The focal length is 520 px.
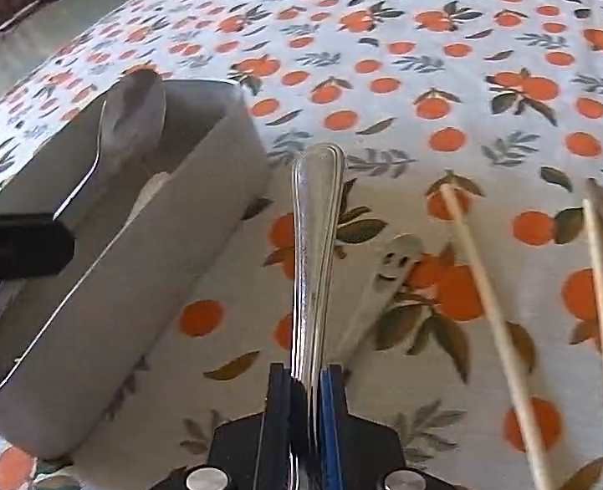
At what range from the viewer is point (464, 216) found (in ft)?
0.766

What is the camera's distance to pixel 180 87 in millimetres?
291

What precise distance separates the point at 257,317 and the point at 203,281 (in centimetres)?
3.9

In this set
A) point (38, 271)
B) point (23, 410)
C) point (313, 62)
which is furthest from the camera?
point (313, 62)

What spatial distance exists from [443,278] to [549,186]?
0.256ft

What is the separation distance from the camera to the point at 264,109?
342 mm

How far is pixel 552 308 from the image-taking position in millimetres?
188

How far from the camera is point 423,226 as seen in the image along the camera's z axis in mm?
236

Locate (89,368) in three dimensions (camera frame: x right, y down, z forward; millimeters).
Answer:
(-87, 50, 195)

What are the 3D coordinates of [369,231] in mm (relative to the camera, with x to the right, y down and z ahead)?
(32, -7, 242)

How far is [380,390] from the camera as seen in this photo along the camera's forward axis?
7.31 inches

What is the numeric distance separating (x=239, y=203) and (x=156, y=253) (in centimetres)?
6.1

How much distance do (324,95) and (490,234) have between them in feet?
0.539

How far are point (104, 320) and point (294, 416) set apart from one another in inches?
4.81

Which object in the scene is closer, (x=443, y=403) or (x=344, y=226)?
(x=443, y=403)

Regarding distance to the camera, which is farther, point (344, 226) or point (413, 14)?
point (413, 14)

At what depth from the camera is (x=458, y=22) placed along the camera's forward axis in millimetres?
372

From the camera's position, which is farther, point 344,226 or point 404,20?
point 404,20

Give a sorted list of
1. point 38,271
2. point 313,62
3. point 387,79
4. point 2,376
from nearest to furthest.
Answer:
point 38,271
point 2,376
point 387,79
point 313,62

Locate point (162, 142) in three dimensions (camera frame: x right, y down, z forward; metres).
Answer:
(-0.094, -0.069, 0.335)

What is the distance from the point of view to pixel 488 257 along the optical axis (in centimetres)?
21.3

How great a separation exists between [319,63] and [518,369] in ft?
0.907

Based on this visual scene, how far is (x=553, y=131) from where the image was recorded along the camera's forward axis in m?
0.258
